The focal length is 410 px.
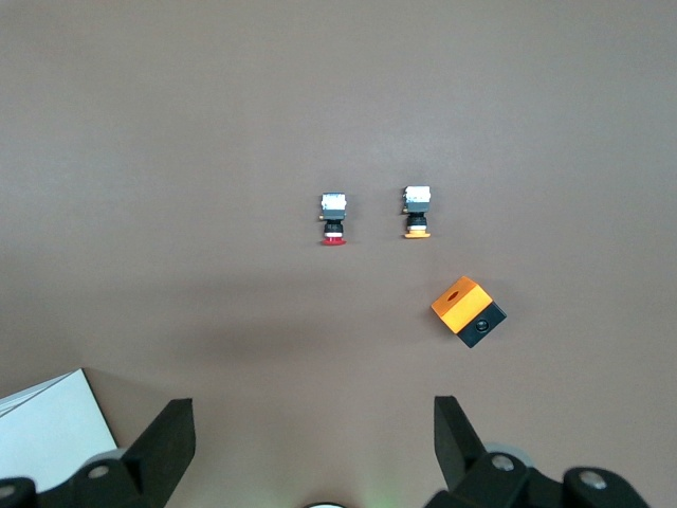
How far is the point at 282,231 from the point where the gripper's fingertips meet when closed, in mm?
499

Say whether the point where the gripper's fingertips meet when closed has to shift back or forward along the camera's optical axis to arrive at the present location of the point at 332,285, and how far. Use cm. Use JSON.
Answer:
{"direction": "forward", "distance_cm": 49.2}

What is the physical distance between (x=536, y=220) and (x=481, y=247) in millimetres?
94

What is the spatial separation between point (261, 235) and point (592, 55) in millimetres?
566

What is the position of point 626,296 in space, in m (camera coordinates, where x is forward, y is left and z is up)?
(0.648, -0.457, -0.066)

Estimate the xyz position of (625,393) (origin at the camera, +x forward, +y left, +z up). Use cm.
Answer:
(67.0, -47.1, -22.8)

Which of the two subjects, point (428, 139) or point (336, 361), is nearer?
point (428, 139)

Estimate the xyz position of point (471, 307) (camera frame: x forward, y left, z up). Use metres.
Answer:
(0.579, -0.184, -0.073)

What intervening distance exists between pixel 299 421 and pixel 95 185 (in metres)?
0.506

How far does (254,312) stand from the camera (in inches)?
26.17

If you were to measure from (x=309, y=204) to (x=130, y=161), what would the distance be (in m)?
0.288

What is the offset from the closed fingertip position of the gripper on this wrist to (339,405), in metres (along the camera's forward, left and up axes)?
(0.521, -0.007, -0.192)

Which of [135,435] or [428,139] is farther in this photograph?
[135,435]

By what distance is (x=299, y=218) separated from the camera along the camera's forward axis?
2.108 feet

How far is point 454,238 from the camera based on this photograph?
25.29 inches

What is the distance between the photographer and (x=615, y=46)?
1.961 ft

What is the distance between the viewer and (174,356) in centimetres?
67.7

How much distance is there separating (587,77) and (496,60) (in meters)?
0.139

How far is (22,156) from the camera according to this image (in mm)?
636

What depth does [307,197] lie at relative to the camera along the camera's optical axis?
638 mm

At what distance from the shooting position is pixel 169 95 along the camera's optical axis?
620mm

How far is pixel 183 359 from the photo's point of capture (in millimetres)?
677

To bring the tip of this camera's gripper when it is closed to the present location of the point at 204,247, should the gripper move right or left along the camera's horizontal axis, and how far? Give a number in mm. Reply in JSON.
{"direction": "left", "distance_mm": 207}

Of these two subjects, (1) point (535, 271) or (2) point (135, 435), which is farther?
(2) point (135, 435)

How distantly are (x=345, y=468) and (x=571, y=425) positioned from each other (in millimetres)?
389
